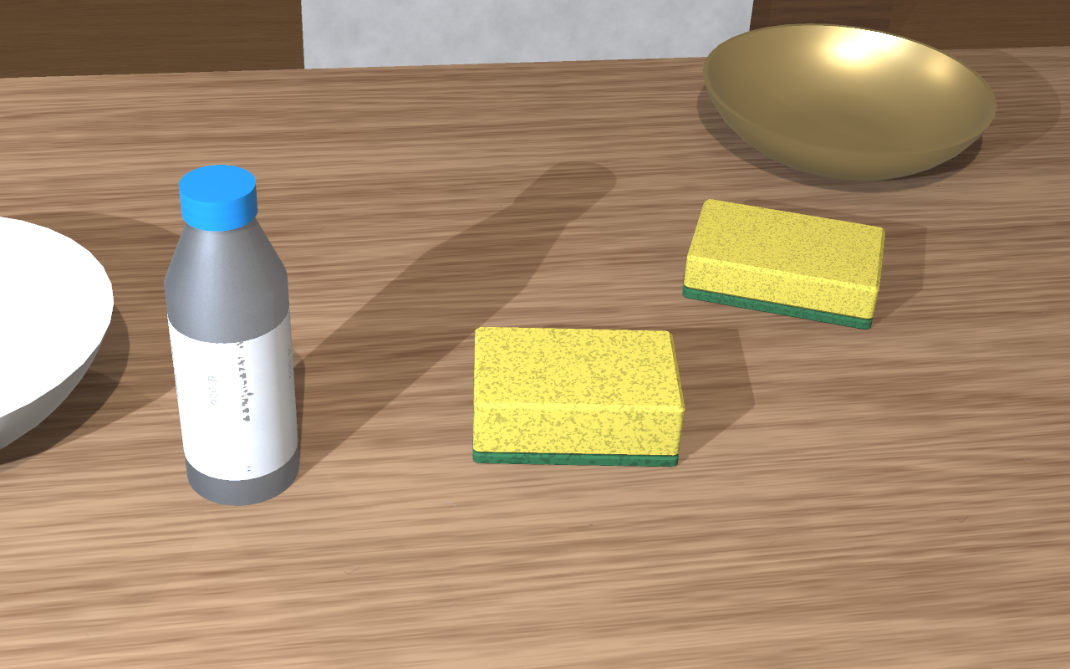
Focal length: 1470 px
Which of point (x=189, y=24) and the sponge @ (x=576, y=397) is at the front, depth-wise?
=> The closer one is the sponge @ (x=576, y=397).
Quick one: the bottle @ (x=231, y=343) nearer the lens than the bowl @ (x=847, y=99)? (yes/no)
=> yes
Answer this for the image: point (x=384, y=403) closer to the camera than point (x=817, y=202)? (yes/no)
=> yes
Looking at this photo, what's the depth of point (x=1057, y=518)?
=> I'd say 668 millimetres.
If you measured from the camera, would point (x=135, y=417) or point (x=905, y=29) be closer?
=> I'd say point (x=135, y=417).
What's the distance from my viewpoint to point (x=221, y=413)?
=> Estimated at 619 millimetres.
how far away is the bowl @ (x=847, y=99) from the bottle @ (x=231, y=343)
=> Estimated: 537 millimetres.
